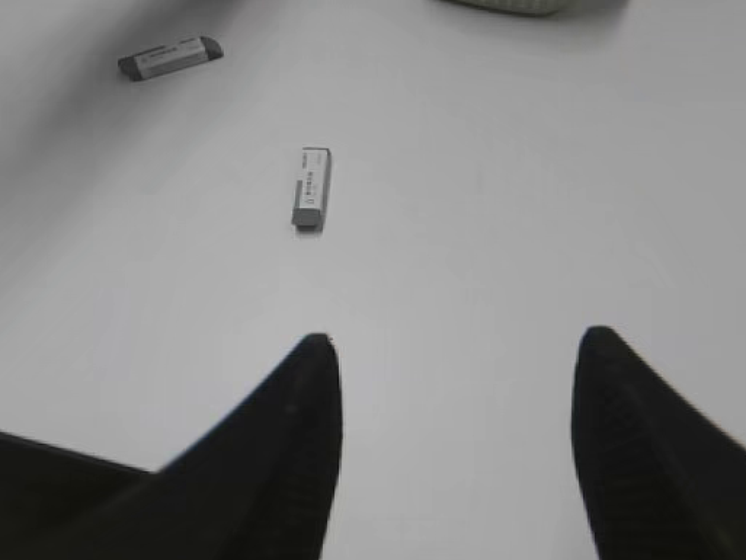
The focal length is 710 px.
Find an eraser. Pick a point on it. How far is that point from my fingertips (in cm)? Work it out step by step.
Where the fingertips would meet: at (461, 387), depth: about 12.1 cm
Eraser: at (147, 64), depth: about 46.1 cm
Forward = object depth - fingertip depth = 46.1 - 12.1 = 34.0 cm
Right of the fingertips: about -20.5 cm
Down from the fingertips: about -13.7 cm
Total distance = sqrt(forward^2 + right^2 + down^2) = sqrt(34.0^2 + (-20.5)^2 + (-13.7)^2) = 42.0 cm
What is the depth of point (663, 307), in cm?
38.9
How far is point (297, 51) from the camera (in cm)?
48.9
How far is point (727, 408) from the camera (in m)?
0.357
